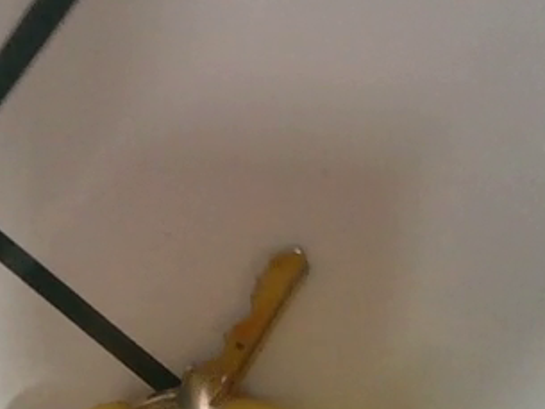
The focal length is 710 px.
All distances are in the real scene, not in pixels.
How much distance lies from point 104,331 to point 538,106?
56 mm

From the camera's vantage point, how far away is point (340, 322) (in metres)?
0.086

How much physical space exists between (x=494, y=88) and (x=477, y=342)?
0.097 ft

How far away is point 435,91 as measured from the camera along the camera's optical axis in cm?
7.4

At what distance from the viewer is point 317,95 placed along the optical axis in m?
0.075

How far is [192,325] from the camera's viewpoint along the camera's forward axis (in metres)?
0.087

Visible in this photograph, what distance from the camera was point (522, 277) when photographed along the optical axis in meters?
0.082

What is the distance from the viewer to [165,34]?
73 mm

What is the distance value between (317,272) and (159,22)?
3.3 cm

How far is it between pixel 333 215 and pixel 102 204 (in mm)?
26

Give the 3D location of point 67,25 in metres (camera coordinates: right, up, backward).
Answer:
(-0.022, 0.019, -0.073)

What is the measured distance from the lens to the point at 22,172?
80 mm

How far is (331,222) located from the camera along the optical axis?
0.081 m

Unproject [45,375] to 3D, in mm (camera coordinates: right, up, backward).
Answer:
(-30, -23, -92)

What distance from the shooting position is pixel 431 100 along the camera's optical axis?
0.245ft

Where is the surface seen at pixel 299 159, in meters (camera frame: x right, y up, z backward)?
(0.003, 0.005, -0.078)
